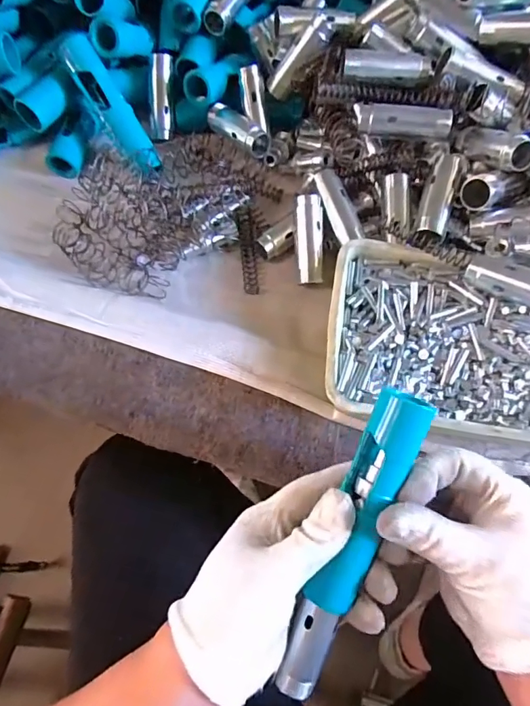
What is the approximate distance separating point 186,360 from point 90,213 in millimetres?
164

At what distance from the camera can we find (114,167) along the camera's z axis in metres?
0.384

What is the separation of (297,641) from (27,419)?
3.436ft

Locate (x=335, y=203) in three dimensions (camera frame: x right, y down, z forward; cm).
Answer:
(5.6, -11.9, 36.5)

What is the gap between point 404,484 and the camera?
0.771ft

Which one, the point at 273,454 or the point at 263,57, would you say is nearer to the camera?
the point at 273,454

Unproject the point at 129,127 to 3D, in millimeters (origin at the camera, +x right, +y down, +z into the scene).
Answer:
(-117, -195, 395)

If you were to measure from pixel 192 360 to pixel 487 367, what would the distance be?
8.21 inches

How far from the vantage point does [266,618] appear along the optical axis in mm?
215

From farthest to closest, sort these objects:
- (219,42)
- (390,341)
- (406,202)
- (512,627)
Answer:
(219,42), (406,202), (390,341), (512,627)

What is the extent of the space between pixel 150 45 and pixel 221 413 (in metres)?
0.342

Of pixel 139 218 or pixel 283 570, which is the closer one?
pixel 283 570

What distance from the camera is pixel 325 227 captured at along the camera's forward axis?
369mm

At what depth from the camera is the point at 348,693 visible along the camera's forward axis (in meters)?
0.773

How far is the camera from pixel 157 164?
15.57 inches

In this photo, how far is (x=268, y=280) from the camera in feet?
1.243

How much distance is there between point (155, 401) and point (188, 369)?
3.5cm

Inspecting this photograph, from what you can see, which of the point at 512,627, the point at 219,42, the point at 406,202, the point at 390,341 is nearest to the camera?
the point at 512,627

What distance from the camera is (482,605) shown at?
22.0 centimetres

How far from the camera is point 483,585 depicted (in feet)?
0.716

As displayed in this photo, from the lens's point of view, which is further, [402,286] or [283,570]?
[402,286]

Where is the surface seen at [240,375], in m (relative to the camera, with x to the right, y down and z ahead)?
(-0.018, 0.016, 0.330)

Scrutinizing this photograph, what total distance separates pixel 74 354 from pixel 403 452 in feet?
0.817
